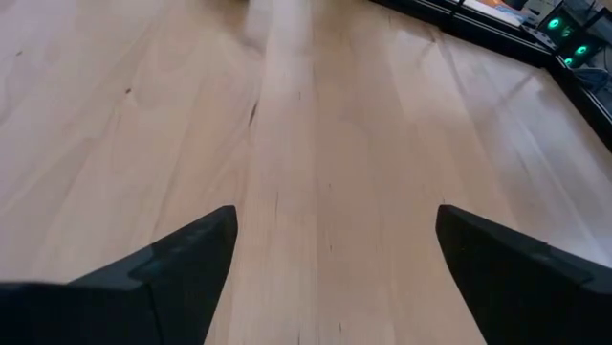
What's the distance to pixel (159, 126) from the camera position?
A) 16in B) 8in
B

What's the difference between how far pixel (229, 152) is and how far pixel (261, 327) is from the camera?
2in

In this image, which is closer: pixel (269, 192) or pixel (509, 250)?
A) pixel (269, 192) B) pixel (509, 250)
B

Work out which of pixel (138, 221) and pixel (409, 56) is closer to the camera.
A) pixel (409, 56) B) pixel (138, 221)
B

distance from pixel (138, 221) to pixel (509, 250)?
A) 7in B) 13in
A

